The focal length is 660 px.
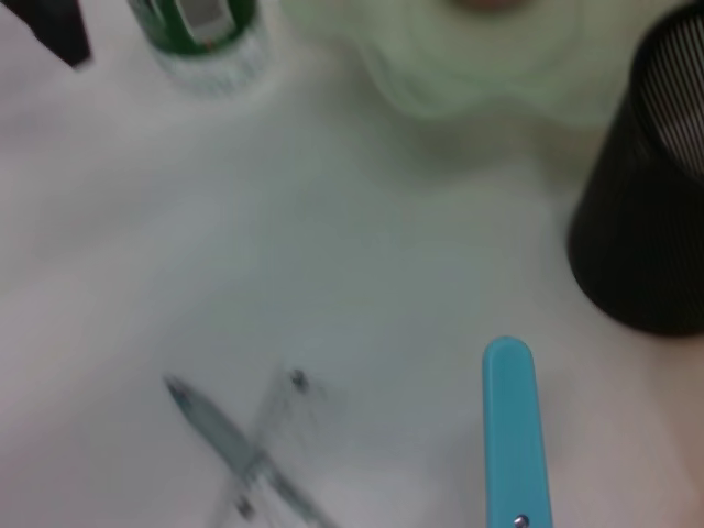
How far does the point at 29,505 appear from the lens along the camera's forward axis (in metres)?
0.269

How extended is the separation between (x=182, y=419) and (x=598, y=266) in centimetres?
18.1

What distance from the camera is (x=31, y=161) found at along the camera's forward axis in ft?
1.107

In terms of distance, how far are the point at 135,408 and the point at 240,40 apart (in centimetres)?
17.7

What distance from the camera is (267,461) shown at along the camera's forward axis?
266 mm

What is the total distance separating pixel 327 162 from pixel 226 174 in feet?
0.164

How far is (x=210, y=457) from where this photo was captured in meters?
0.271

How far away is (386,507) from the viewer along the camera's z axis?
0.259 meters

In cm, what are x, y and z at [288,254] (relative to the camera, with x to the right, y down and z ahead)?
(-3.3, -0.5, 30.6)

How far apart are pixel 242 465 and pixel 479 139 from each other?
185mm

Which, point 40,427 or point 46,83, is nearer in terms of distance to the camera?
point 40,427

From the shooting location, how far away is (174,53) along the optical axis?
317mm

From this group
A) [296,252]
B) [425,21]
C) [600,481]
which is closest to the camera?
[600,481]

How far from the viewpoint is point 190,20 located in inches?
11.77

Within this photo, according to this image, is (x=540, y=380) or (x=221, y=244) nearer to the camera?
(x=540, y=380)

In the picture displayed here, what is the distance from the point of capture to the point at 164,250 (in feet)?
1.025

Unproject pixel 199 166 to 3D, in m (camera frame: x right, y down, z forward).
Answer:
(-0.079, -0.049, 0.329)

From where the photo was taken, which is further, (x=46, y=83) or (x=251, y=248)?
(x=46, y=83)

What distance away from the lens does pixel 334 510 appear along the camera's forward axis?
25.9 cm

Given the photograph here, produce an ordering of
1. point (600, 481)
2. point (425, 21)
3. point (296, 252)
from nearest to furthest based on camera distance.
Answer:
point (600, 481) < point (296, 252) < point (425, 21)

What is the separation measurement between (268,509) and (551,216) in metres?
0.175

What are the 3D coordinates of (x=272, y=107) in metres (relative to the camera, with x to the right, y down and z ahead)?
(-0.044, -0.081, 0.340)

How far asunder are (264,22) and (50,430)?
229 mm
